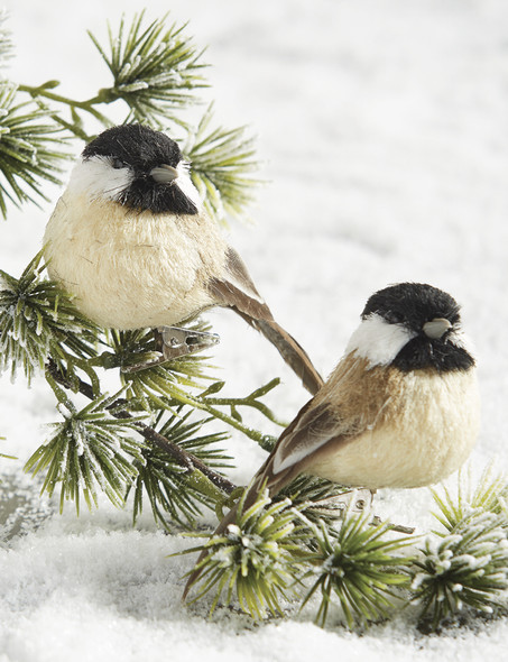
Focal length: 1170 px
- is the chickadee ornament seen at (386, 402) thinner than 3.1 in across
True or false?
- True
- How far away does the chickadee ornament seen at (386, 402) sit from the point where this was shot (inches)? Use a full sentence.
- The camera's distance to the chickadee ornament seen at (386, 402) comes out to 14.7 in.
